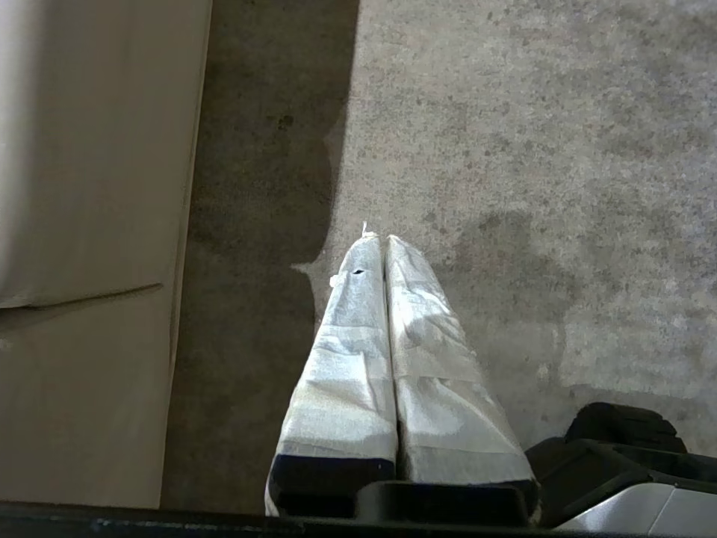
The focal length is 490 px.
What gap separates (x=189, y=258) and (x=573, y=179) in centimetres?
46.5

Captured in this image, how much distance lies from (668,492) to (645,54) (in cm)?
49.2

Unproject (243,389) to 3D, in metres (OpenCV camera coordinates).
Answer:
(-0.140, 0.145, 0.573)

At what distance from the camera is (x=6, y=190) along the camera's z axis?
0.527 ft

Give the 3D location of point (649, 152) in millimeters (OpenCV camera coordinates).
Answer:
(345, -139, 593)

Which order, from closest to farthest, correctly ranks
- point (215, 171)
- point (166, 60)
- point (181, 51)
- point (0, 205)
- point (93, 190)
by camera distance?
point (0, 205) → point (93, 190) → point (166, 60) → point (181, 51) → point (215, 171)

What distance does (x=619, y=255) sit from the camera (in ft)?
1.96

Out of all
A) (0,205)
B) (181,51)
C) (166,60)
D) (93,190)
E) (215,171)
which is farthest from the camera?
(215,171)

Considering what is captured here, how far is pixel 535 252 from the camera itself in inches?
23.23

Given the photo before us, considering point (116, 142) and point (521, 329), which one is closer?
point (116, 142)

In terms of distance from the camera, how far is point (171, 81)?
0.31 metres

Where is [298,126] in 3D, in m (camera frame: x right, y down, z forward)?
(-0.072, -0.166, 0.567)

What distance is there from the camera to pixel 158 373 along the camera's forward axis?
373 mm

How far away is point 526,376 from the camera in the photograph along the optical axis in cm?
59.5

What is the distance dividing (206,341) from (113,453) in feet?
0.93

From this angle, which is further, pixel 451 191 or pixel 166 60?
pixel 451 191

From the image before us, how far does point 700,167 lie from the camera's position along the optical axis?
59.8cm

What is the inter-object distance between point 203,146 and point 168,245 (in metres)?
0.23

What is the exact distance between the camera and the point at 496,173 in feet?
1.92

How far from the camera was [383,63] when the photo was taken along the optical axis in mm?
571

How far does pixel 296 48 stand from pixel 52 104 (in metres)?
0.44

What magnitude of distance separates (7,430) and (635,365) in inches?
25.04

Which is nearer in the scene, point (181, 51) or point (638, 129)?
point (181, 51)
